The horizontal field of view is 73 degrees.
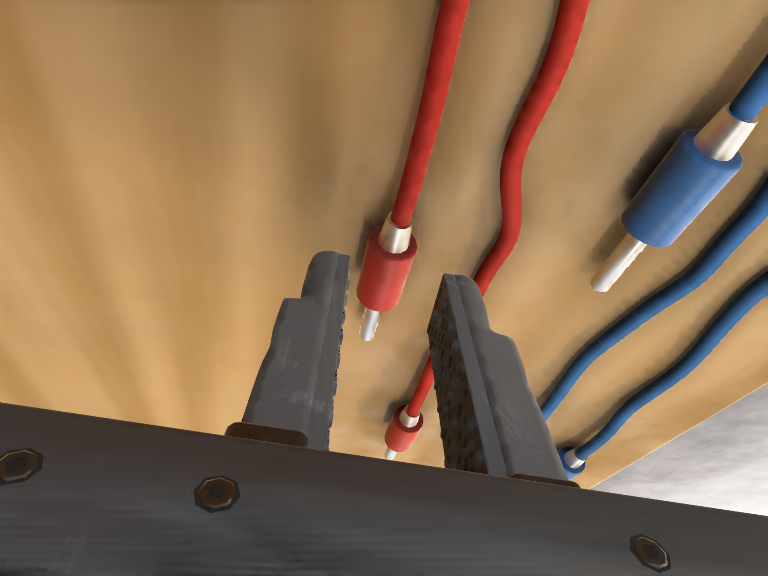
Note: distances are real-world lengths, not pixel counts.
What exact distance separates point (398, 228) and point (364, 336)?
63mm

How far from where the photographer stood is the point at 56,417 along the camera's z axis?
0.200ft

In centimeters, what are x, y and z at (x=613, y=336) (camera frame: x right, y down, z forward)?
(8.8, 1.9, 20.0)

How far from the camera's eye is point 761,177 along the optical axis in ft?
0.469

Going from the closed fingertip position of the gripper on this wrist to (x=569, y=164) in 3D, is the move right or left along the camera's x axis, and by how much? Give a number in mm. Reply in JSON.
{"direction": "right", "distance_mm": 50}

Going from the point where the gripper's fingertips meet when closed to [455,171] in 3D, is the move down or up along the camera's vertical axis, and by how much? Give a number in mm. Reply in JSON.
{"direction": "up", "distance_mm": 35}

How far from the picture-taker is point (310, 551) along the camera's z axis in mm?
53

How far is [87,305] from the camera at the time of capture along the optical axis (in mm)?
226

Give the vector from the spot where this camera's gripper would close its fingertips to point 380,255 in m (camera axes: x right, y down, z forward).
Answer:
(-0.003, -0.011, 0.008)

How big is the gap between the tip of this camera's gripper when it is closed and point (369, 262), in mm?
18

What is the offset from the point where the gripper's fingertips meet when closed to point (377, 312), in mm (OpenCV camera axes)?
(-4, 8, 39)

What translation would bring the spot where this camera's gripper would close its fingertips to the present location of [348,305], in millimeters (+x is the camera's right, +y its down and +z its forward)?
(-16, 6, 56)

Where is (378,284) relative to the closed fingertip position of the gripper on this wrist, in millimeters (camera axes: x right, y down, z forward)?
(-4, -3, 18)

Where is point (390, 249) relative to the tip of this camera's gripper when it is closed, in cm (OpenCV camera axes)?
(0.0, -1.3, 0.8)

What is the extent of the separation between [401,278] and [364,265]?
13mm

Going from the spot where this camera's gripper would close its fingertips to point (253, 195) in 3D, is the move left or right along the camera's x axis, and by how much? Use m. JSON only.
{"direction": "left", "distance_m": 0.043}

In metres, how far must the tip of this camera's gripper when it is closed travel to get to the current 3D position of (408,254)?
0.017

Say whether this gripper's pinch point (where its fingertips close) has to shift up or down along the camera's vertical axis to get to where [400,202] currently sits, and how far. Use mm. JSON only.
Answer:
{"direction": "up", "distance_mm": 26}

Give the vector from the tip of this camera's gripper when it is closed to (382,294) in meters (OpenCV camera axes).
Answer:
(-0.002, 0.001, 0.021)

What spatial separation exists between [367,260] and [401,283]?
0.014 metres
